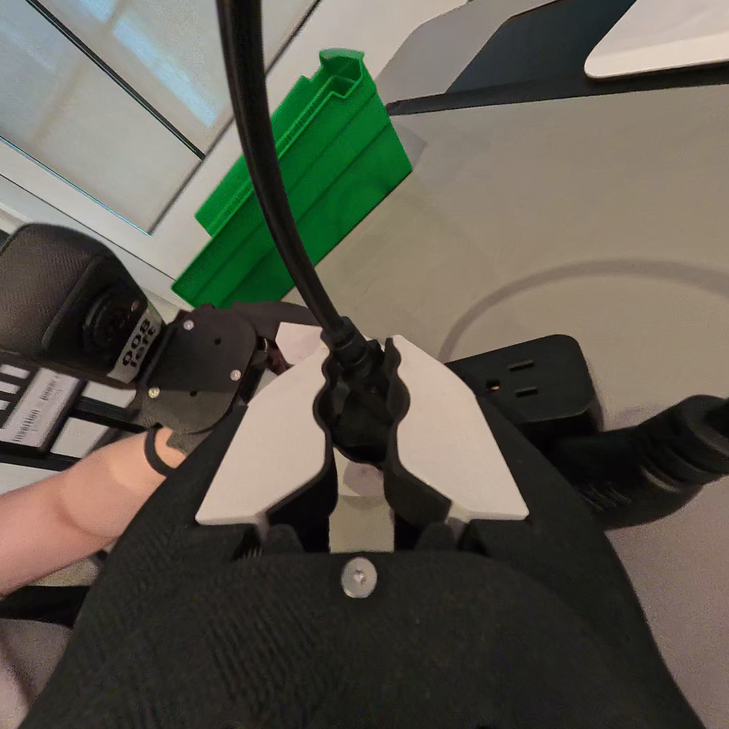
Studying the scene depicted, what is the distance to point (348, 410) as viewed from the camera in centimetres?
16.3

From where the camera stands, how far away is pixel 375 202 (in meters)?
0.332

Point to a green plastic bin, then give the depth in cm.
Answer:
[315,181], 29.7 cm

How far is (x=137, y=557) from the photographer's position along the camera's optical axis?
0.057m

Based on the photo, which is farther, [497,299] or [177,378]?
[497,299]

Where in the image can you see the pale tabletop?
[552,205]

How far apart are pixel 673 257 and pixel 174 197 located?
2.899 m

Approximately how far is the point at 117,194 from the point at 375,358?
9.555 feet

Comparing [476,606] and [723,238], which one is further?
[723,238]

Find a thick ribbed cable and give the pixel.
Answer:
[650, 453]

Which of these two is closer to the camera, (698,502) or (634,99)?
(698,502)

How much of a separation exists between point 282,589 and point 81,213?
297.7cm

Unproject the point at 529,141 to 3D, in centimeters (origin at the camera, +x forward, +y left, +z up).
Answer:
(23.2, -12.5, 16.9)

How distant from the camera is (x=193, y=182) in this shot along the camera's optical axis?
2244 mm

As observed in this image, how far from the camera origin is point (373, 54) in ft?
7.416

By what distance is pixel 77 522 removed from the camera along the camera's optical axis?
29.1cm

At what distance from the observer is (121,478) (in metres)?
0.267

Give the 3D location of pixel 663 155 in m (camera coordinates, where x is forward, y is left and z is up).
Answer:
(0.163, -0.160, 0.111)

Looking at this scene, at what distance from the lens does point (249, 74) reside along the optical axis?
61 millimetres

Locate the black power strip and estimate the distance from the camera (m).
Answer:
(552, 378), 0.113 m

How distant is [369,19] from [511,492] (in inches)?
126.97
